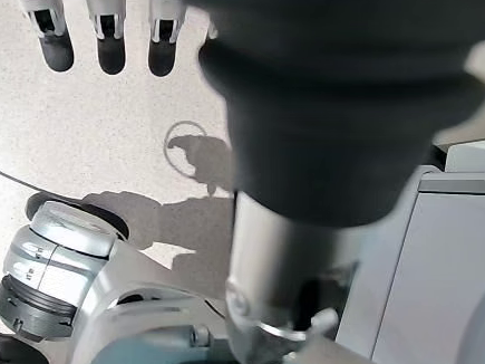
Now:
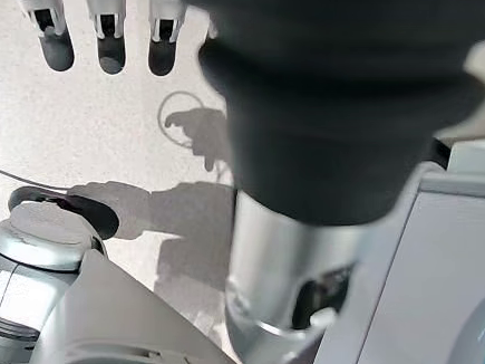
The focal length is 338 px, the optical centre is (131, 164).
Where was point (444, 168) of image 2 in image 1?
[442, 170]
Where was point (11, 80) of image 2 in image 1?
[28, 97]
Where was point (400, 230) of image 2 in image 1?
[404, 231]
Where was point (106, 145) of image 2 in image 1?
[116, 156]
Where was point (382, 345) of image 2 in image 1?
[394, 344]
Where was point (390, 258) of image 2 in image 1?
[396, 259]
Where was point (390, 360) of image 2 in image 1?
[402, 358]
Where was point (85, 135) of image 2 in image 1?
[96, 147]
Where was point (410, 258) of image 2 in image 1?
[416, 257]
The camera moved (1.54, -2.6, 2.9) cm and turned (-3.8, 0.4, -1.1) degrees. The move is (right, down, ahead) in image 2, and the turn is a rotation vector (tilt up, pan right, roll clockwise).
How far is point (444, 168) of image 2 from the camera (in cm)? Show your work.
Same point in image 1: (442, 170)
Lens distortion: too large to triangulate
Depth by eye: about 58.9 cm
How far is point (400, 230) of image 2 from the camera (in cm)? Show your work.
Same point in image 1: (404, 231)
Lens distortion: small
With the camera's turn undone = (404, 231) rotated by (3.8, -0.4, 1.1) degrees = (396, 213)
Shift in y = 213 - 230 = -17 px
Pixels from centre = 213 - 164 = 49 px
Depth = (focal length * move down - pixels from centre * move ahead) / shift = (338 * (-2.6) - 49 * 2.9) / (-17) = (-878.8 - 142.1) / (-17) = -1020.9 / (-17) = 60.1 cm
